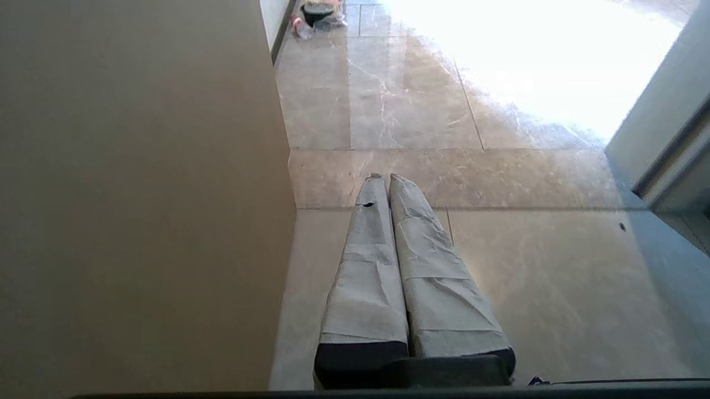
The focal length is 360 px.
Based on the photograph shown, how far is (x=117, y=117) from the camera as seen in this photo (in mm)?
269

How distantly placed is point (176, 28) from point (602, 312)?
0.89m

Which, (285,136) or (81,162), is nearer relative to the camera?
(81,162)

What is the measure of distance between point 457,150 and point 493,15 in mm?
1120

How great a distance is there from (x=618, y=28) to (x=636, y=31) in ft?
0.24

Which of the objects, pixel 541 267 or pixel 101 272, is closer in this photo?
pixel 101 272

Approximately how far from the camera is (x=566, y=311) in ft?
2.48

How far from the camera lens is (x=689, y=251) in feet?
2.78

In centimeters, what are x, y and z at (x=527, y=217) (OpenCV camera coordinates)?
(44.0, 3.0, 92.9)

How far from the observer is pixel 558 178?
1.02m

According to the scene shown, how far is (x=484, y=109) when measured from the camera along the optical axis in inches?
49.55

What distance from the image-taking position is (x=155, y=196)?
31.7 cm

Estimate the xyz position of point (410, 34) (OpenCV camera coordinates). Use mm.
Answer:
(254, -803, 1689)

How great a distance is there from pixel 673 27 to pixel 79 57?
91.34 inches

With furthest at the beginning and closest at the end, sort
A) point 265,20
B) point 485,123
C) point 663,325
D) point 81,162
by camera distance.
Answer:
point 265,20, point 485,123, point 663,325, point 81,162

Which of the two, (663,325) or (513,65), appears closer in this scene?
(663,325)

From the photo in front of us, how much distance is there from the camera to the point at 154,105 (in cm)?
31.7

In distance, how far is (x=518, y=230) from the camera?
90.2 centimetres

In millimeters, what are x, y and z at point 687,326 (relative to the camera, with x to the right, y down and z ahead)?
(669, 244, 728)

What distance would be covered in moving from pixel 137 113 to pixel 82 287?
141mm

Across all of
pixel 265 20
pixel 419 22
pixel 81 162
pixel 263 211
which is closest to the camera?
pixel 81 162

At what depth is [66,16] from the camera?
8.84 inches

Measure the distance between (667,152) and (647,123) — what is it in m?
0.10
